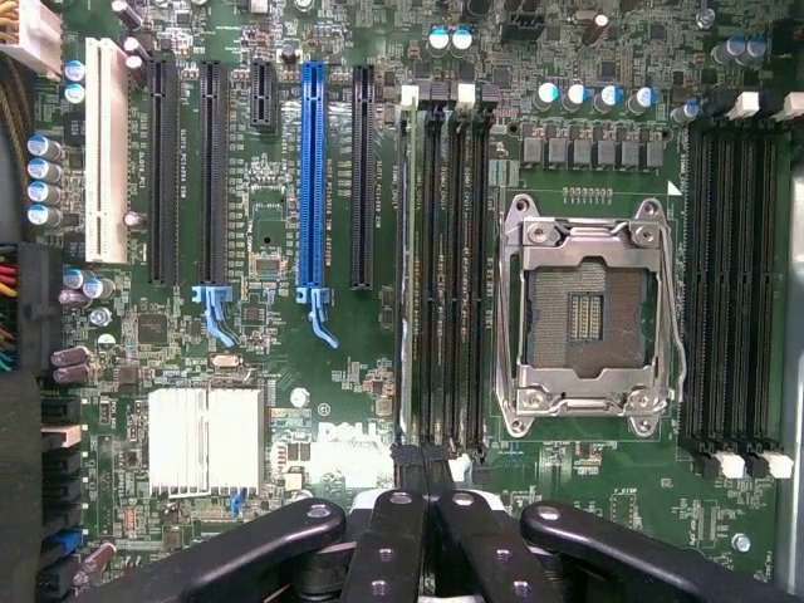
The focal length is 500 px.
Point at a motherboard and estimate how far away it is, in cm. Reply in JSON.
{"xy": [479, 231], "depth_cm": 20.8}
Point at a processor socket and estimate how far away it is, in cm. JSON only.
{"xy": [596, 329], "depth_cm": 21.0}
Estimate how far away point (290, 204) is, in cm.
20.6
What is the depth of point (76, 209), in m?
0.202
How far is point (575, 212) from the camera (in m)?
0.211
